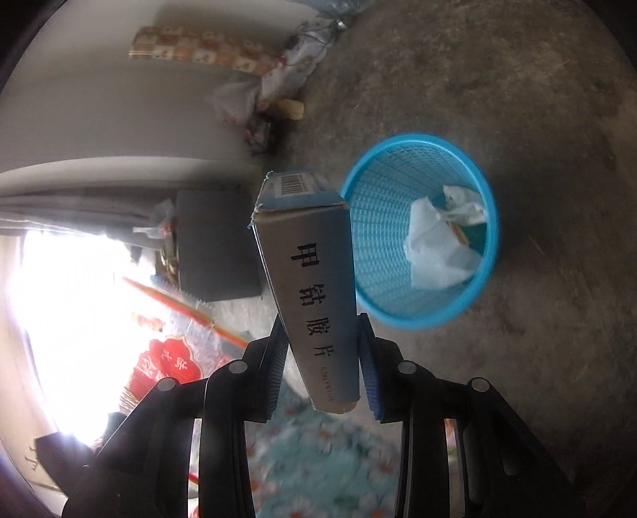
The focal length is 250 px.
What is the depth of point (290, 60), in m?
0.706
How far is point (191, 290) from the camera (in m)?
0.971
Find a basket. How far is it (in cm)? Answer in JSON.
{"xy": [382, 239], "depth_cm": 43.3}
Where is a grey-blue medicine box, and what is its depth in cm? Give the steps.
Position in the image: (314, 279)
Endpoints: (273, 296), (355, 289)
Span in the image = sqrt((355 - 273)^2 + (296 - 289)^2) = 82 px
Physical span: about 2.9 cm
Depth = focal length * physical span / span in the image = 250 * 2.9 / 82 = 8.8 cm
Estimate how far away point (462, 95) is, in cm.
37.0
